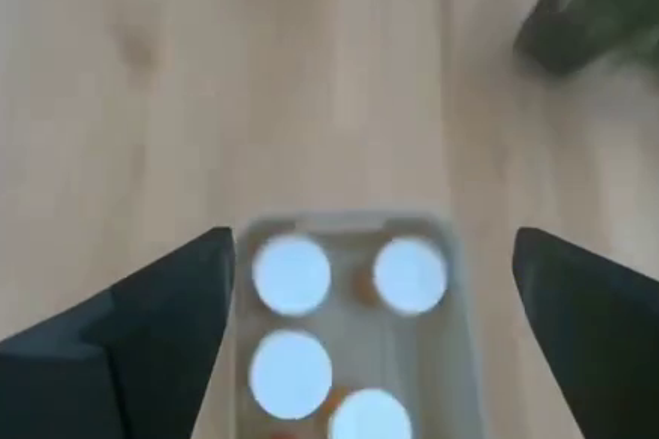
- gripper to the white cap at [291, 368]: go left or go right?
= left
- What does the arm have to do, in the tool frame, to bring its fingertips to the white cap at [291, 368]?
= 0.025 m to the left, 0.128 m down, 0.104 m forward
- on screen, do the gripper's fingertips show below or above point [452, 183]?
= below
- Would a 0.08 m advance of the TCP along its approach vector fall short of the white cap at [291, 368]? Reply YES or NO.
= YES
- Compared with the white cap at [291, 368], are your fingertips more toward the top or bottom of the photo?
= top
